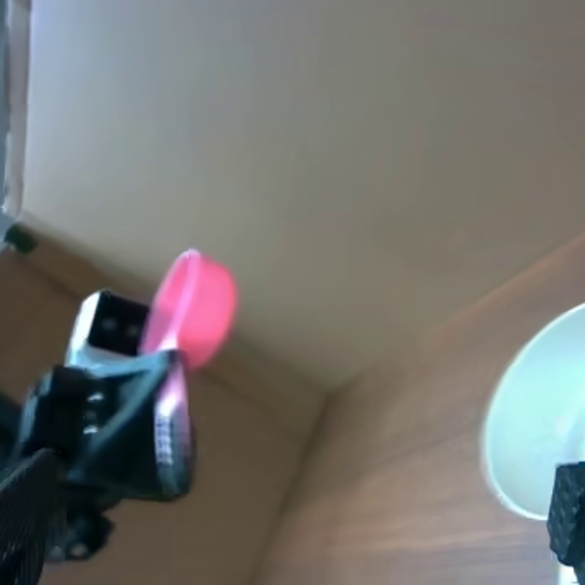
1. The pink scoop seen at <194, 303> — how far ahead of the fingertips along the approach axis? (Unit: centimetres)
19.3 cm
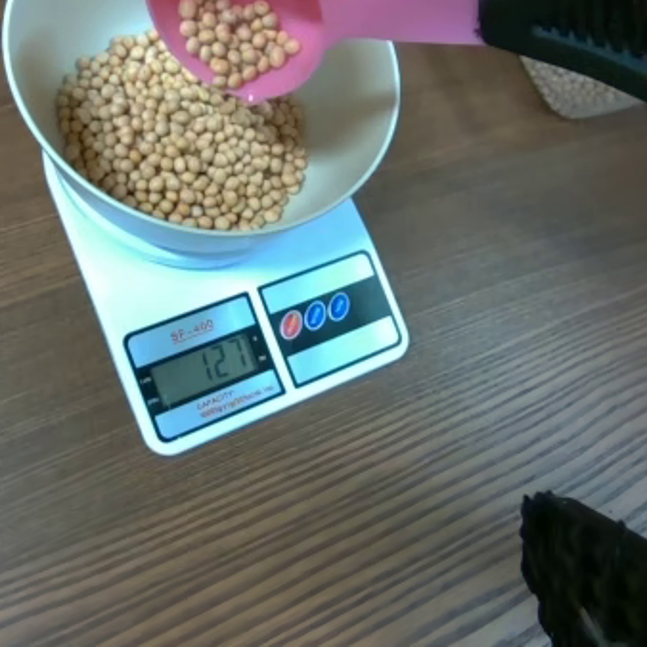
2. The display seen at <217, 362> — how far ahead of the fingertips along the approach axis? (Unit: centimetres)
19.7 cm
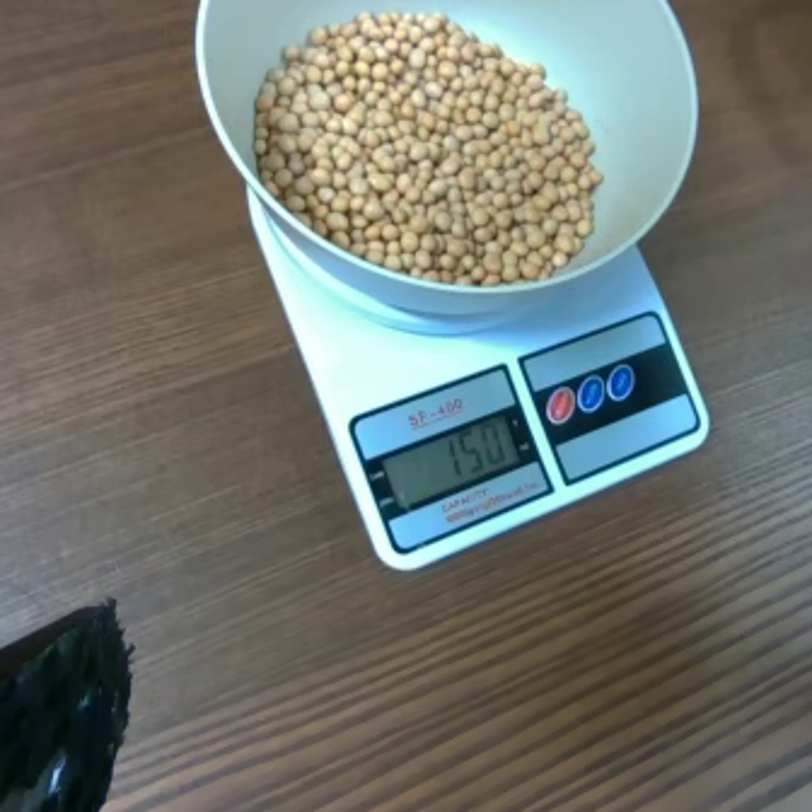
3. The white bowl seen at <559, 1> — how far ahead of the fingertips along the approach axis? (Unit: centimetres)
27.8 cm
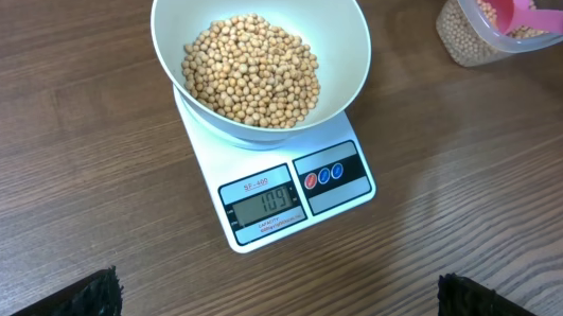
4. The scale seen at <285, 183> — how far ahead of the fingertips along the approach axis? (Unit: centimetres)
20.8 cm
